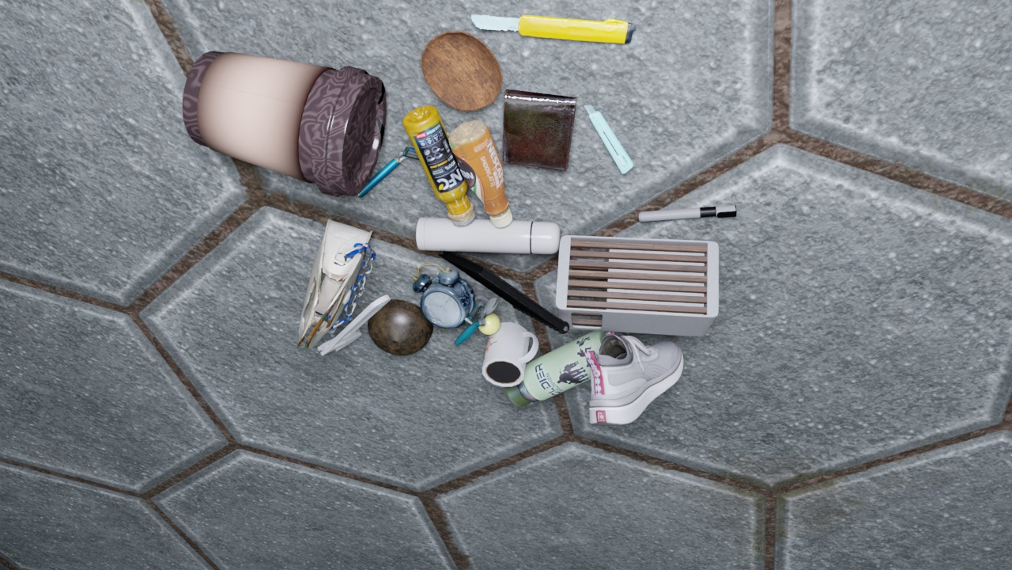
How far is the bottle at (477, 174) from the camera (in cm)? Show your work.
Edge pixels: (463, 122), (505, 227)
Physical size parallel to the image plane ≈ 16.4 cm
Size in pixels = √((505 - 463)² + (227 - 122)²) = 113 px
Focal length ≈ 730 px
Distance = focal length · physical size / size in pixels = 730 · 16.4 / 113 = 105.9 cm
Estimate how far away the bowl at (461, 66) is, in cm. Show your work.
Edge pixels: (422, 71), (501, 71)
Physical size parallel to the image plane ≈ 10.5 cm
Size in pixels = 501 - 422 = 79 px
Distance = focal length · physical size / size in pixels = 730 · 10.5 / 79 = 97.0 cm
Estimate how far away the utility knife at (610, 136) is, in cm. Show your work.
Edge pixels: (588, 104), (628, 171)
Physical size parallel to the image plane ≈ 10.9 cm
Size in pixels = √((628 - 588)² + (171 - 104)²) = 78 px
Distance = focal length · physical size / size in pixels = 730 · 10.9 / 78 = 102.0 cm
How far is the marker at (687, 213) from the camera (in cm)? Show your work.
Edge pixels: (638, 216), (736, 210)
Physical size parallel to the image plane ≈ 14.7 cm
Size in pixels = √((736 - 638)² + (216 - 210)²) = 98 px
Distance = focal length · physical size / size in pixels = 730 · 14.7 / 98 = 109.5 cm
